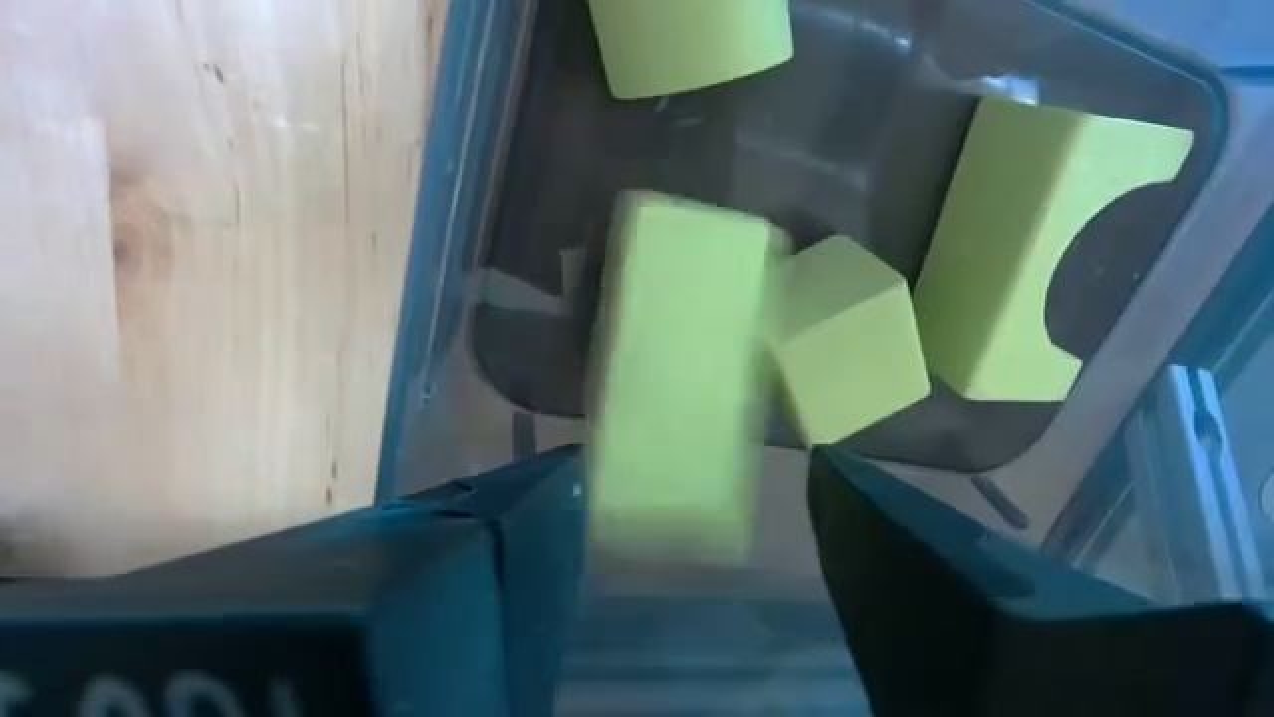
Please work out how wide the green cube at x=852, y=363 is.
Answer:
1.2 inches
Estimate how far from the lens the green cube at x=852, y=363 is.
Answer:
5.1 inches
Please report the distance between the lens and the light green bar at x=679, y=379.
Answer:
4.5 inches
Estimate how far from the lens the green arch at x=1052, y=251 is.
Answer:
4.9 inches
